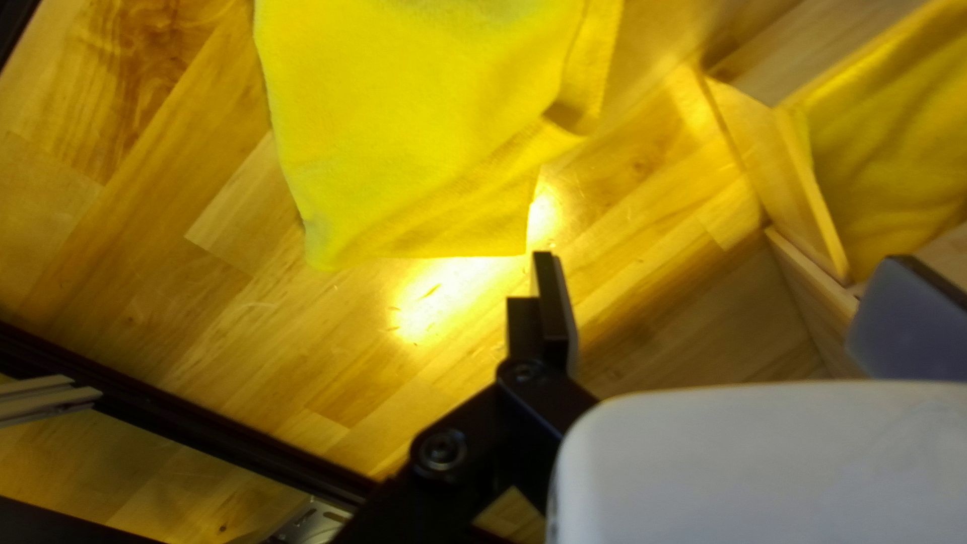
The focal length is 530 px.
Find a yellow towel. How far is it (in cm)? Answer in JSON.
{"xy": [434, 93], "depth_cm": 23.4}
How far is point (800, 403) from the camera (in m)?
0.074
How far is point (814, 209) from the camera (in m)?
0.271
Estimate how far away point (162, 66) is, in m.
0.265
